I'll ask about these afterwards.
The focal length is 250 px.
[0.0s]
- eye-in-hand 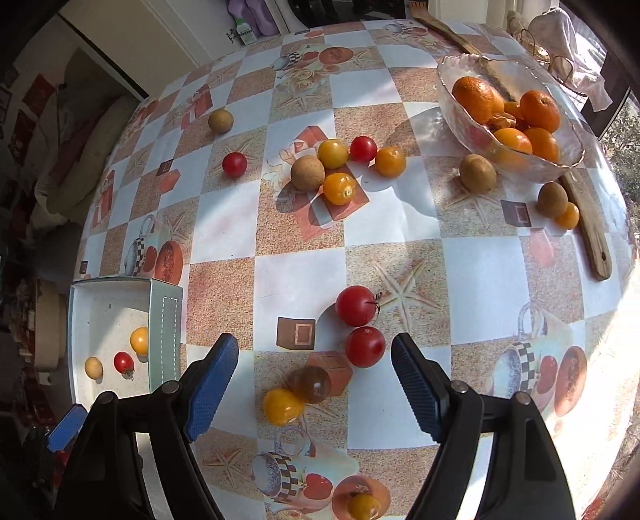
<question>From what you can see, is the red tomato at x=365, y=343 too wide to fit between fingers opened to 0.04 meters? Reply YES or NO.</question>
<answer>NO</answer>
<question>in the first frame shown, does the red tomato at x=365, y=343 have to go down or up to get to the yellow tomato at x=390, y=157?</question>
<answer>up</answer>
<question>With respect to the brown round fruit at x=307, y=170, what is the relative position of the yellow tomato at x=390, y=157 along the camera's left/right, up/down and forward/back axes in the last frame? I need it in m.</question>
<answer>right: 0.054 meters, up: 0.008 meters and back: 0.010 meters</answer>
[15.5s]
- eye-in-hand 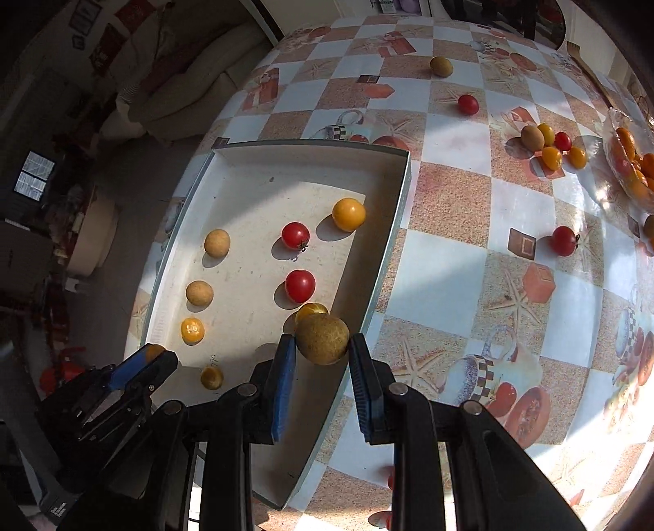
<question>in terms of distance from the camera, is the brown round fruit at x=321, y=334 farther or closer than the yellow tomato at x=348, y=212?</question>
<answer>closer</answer>
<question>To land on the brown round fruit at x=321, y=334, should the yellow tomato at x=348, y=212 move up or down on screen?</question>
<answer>down</answer>
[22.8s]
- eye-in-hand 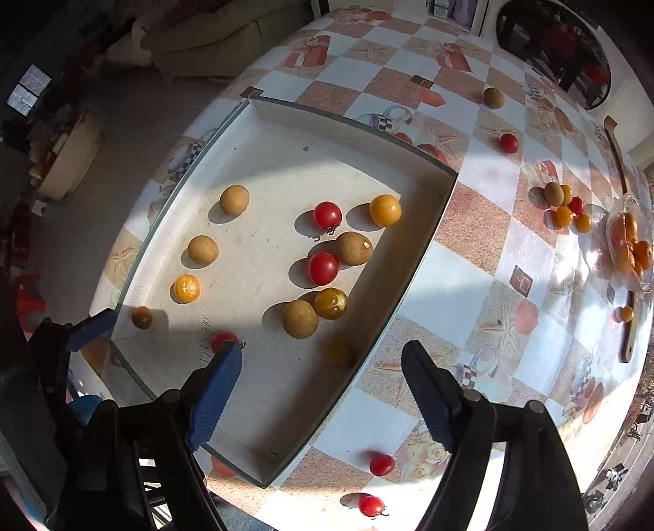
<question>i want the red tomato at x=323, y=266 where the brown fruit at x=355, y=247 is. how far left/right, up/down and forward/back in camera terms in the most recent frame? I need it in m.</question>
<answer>right: 0.022 meters, up: 0.012 meters and back: 0.006 meters</answer>
